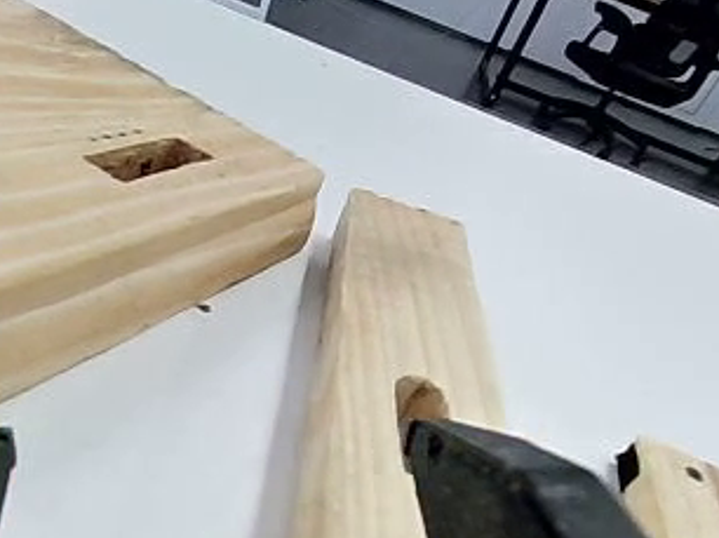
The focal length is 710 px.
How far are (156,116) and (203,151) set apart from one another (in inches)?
0.98

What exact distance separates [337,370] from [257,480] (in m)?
0.033

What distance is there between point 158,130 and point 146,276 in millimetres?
68

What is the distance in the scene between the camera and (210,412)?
17.0 centimetres

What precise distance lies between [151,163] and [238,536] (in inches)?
4.94

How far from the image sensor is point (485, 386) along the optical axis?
19.4 cm

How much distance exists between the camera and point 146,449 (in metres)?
0.151

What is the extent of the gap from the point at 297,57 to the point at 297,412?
1.080 feet

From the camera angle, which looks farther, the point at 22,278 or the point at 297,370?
the point at 297,370

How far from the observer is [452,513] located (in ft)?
0.286

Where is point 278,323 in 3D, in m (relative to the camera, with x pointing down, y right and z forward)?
(0.017, -0.025, 0.216)

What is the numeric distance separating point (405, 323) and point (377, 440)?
0.057 metres

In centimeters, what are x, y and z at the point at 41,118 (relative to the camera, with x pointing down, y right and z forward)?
(-4.4, -9.3, 20.3)

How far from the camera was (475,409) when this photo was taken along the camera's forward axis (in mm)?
184

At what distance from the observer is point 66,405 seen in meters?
0.154

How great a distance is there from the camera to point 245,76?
40.3 cm

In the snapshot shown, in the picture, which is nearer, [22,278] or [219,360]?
[22,278]

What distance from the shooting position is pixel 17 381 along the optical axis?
0.487 feet

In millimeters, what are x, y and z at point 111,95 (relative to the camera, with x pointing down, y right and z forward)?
(-58, -83, 237)

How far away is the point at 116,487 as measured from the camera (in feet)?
0.455
